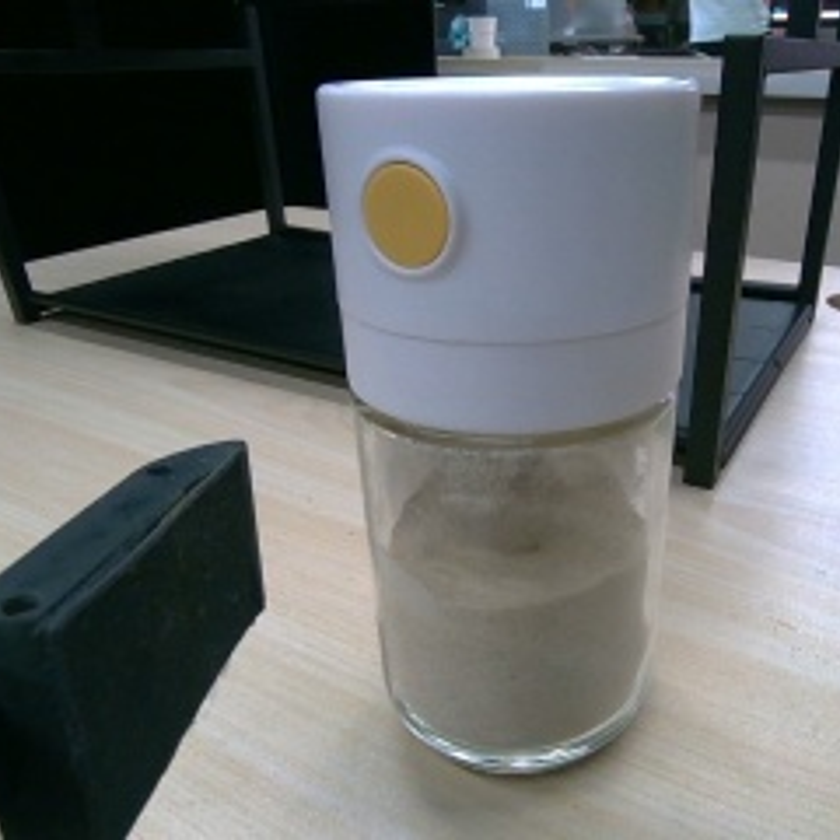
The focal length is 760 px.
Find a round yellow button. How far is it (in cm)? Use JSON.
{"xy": [404, 194], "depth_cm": 10.0}
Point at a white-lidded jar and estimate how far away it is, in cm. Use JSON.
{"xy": [505, 180], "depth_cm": 9.6}
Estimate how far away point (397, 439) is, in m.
0.120
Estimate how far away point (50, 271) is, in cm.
51.9
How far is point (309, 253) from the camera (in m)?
0.513
